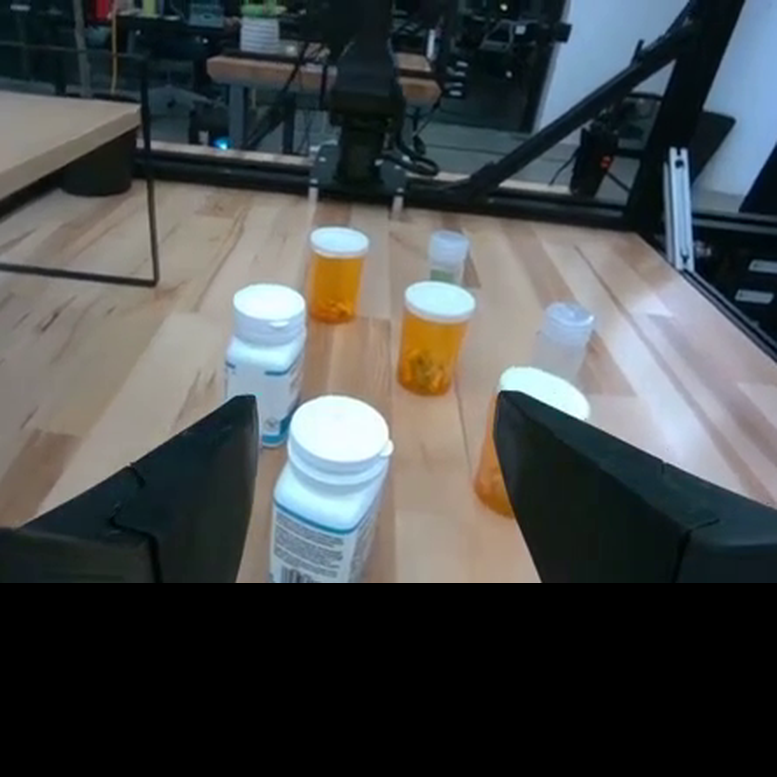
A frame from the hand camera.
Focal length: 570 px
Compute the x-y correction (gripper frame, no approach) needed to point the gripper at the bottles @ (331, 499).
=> left: 0.008m, then down: 0.083m
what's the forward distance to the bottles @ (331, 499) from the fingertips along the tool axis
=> 0.083m
